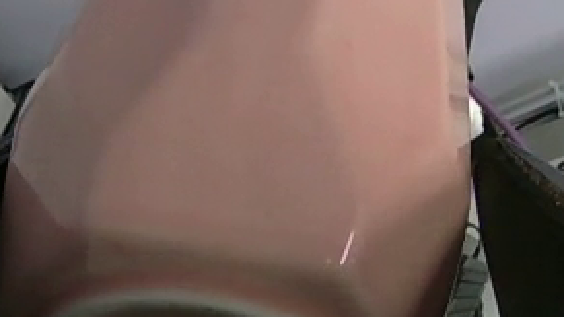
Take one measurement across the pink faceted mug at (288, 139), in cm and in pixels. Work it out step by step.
Physical size ≈ 6.8 cm
Endpoints: (32, 93), (467, 172)
Size in the image = √((467 - 32)² + (172 - 93)²) = 442 px
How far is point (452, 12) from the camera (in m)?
0.149
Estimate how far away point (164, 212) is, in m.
0.091
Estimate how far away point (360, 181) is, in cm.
10.0
